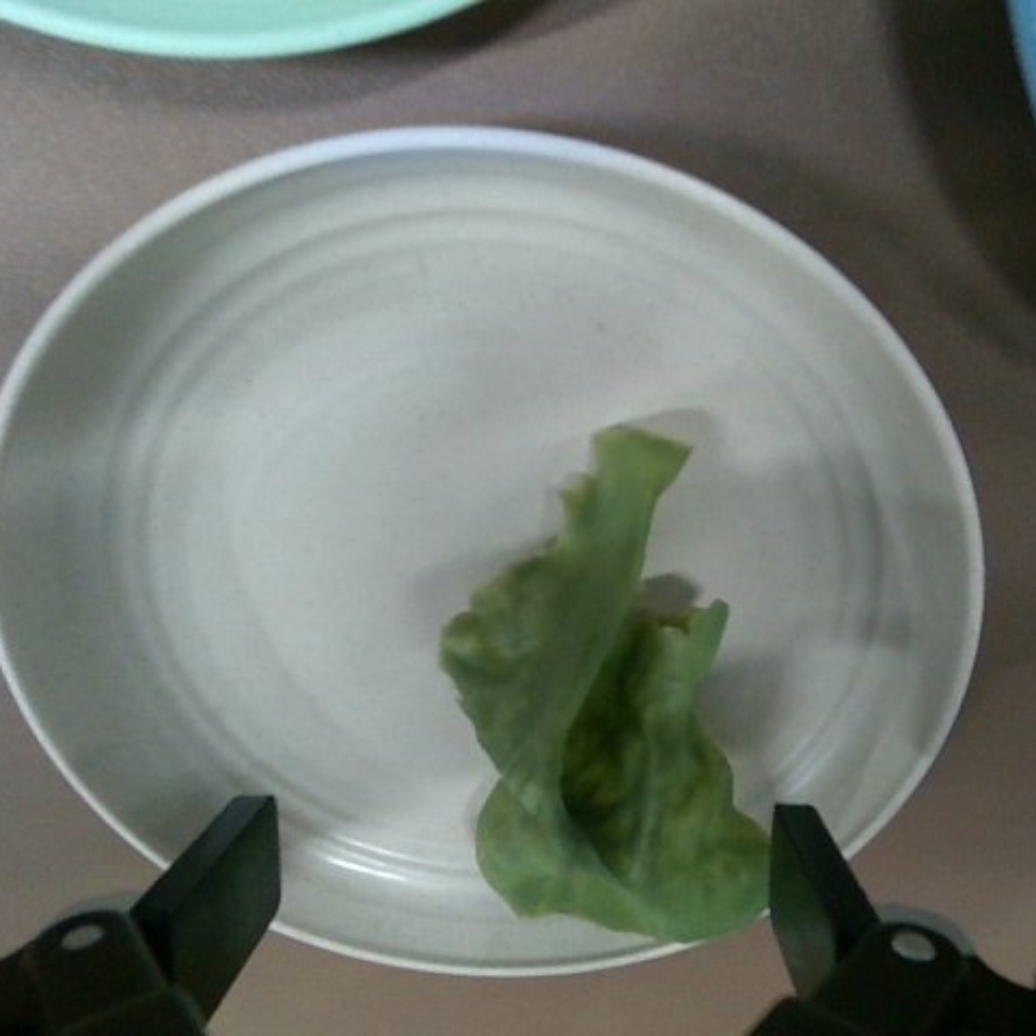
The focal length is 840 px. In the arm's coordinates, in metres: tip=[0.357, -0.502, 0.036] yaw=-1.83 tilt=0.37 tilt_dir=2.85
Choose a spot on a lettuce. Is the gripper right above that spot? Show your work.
Lettuce: at (605, 745)
Where the gripper would land: (526, 842)
Offset right in the picture ≈ 0.017 m
Offset up in the picture ≈ 0.016 m
Picture right, in the arm's axes = (cos(yaw), sin(yaw)) = (cos(-1.83), sin(-1.83)) = (-0.256, -0.967)
Picture up, in the arm's axes = (-sin(yaw), cos(yaw)) = (0.967, -0.256)
Move = offset right * picture right + offset up * picture up = 0.017 * (-0.256, -0.967) + 0.016 * (0.967, -0.256) = (0.011, -0.021) m
New position = tip + move = (0.357, -0.502) + (0.011, -0.021) = (0.368, -0.523) m
Length of the move = sqrt(0.011^2 + (-0.021)^2) = 0.024 m
Lined up (within 0.02 m)? 0.024 >= 0.02, so no
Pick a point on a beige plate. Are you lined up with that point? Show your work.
Beige plate: at (206, 475)
Where the gripper would land: (526, 842)
Offset right in the picture ≈ -0.065 m
Offset up in the picture ≈ 0.063 m
Picture right, in the arm's axes = (cos(yaw), sin(yaw)) = (cos(-1.83), sin(-1.83)) = (-0.256, -0.967)
Picture up, in the arm's axes = (-sin(yaw), cos(yaw)) = (0.967, -0.256)
Move = offset right * picture right + offset up * picture up = -0.065 * (-0.256, -0.967) + 0.063 * (0.967, -0.256) = (0.078, 0.047) m
New position = tip + move = (0.357, -0.502) + (0.078, 0.047) = (0.435, -0.455) m
Length of the move = sqrt(0.078^2 + 0.047^2) = 0.091 m
Lined up (within 0.02 m)? 0.091 >= 0.02, so no
